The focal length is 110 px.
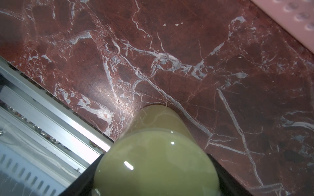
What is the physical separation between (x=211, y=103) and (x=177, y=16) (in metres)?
0.114

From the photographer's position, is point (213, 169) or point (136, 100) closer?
point (213, 169)

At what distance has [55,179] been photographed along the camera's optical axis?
0.543ft

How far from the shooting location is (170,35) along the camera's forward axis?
0.464ft

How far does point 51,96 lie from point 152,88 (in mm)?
146

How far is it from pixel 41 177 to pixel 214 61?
11.58 inches

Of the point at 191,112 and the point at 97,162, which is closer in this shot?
the point at 97,162

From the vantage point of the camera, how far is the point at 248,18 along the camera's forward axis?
13.5cm

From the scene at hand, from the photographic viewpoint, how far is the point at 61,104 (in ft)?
0.520

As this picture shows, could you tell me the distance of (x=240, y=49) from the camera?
0.457 feet

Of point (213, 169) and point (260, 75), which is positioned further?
point (260, 75)

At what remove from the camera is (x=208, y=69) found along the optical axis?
0.472 ft

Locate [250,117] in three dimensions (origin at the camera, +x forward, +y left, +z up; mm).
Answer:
(147, -129, -26)

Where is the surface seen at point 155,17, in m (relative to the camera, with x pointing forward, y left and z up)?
(0.140, -0.002, 0.094)

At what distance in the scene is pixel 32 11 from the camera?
0.481ft

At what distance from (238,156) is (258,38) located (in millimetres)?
147

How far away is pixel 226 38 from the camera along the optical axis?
5.46 inches
